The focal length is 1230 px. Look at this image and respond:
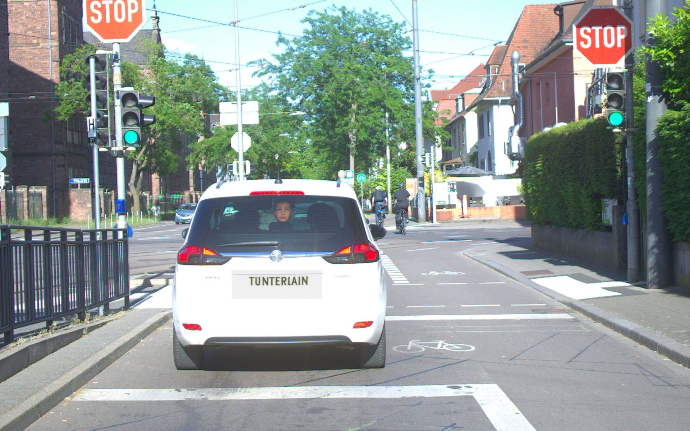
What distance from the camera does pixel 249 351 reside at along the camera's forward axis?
9526 millimetres

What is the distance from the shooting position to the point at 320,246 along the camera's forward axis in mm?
9691

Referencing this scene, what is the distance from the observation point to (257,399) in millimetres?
9251

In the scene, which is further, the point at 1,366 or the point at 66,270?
the point at 66,270

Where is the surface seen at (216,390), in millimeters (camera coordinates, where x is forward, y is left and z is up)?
(9717, 995, -1405)

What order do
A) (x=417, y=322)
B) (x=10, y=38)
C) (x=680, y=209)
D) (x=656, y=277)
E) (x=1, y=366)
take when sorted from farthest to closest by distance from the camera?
(x=10, y=38) → (x=656, y=277) → (x=680, y=209) → (x=417, y=322) → (x=1, y=366)

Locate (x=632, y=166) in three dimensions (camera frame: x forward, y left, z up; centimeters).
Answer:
(2009, -473, 73)

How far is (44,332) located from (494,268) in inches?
529

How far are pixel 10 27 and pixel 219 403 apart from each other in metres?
69.5

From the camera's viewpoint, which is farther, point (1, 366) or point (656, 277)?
point (656, 277)

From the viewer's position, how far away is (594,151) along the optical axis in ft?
73.4

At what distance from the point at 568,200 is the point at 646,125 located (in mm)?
4673

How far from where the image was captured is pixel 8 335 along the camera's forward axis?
383 inches

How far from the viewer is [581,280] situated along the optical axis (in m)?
19.5

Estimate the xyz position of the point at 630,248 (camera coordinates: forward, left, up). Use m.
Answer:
(19.88, -4.65, -0.60)

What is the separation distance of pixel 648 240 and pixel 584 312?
312 cm

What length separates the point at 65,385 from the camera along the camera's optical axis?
9178 mm

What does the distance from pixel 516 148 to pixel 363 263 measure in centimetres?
7060

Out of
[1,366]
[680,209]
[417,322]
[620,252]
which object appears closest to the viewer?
[1,366]

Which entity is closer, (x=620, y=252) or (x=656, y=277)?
(x=656, y=277)

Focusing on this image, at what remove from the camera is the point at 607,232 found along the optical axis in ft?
70.9

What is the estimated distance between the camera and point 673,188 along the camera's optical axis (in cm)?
1632

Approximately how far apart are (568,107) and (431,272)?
3491cm
